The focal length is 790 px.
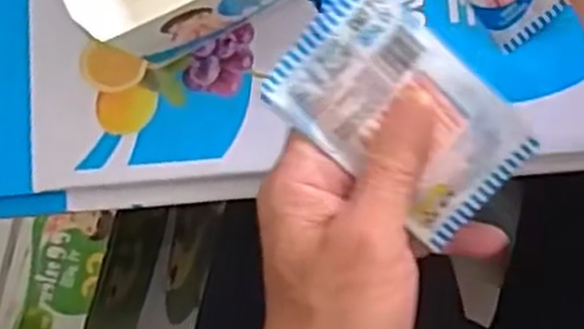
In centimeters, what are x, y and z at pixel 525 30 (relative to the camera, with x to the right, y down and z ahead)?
(11.4, -6.6, 37.2)

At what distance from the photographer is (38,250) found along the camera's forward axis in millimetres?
669

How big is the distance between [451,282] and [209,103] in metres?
0.23

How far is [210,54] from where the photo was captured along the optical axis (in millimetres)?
398

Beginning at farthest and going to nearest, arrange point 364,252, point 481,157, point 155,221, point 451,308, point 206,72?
point 155,221 → point 451,308 → point 206,72 → point 481,157 → point 364,252

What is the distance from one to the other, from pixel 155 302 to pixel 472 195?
0.43 m

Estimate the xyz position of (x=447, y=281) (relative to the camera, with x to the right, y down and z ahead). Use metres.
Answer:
(0.106, 0.080, 0.533)

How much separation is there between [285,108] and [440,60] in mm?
66

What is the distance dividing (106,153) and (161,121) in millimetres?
31

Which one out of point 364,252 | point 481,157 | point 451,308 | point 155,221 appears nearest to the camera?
point 364,252

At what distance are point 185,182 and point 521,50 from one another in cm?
18.2

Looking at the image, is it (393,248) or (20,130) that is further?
(20,130)

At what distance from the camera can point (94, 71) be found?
15.91 inches

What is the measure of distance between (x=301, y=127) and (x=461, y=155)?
6.8 centimetres

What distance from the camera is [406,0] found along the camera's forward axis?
384 mm

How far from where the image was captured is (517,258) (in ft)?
1.81

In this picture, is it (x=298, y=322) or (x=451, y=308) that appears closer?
(x=298, y=322)

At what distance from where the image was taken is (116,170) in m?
0.40

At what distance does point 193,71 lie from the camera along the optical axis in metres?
0.40

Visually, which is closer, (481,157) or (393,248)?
(393,248)

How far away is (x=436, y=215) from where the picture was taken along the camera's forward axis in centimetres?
33.2

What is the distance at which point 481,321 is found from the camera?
1.744 feet

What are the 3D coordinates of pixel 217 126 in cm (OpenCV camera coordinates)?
(-3.6, -1.9, 39.6)
